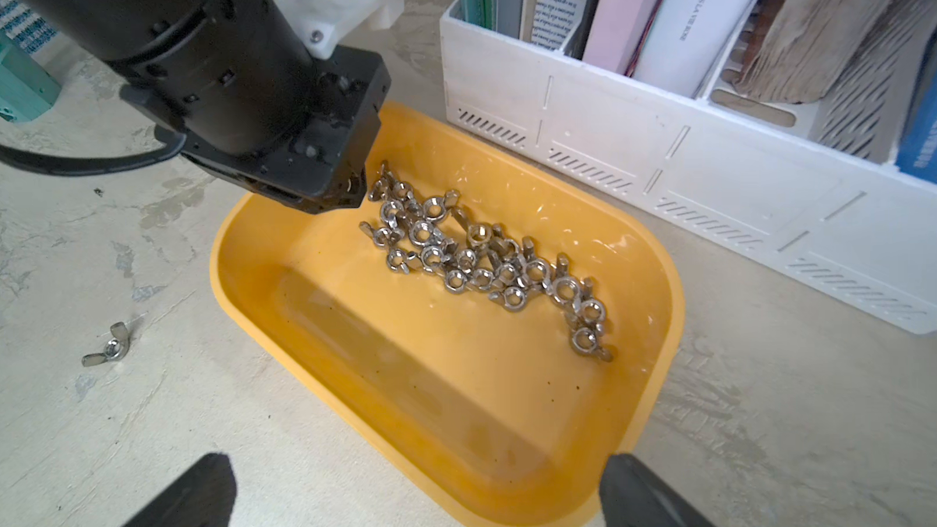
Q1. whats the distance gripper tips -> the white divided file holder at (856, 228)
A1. Approximately 261 millimetres.

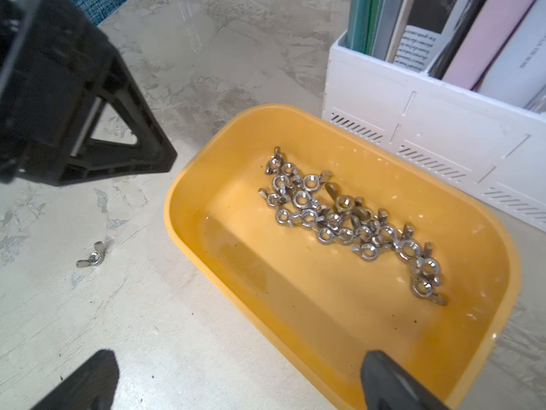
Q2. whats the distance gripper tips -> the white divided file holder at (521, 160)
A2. Approximately 258 millimetres.

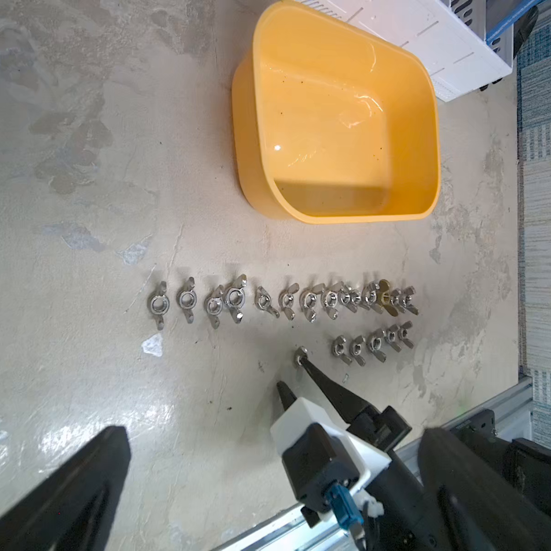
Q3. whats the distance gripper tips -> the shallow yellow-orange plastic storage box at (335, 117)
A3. Approximately 338 millimetres.

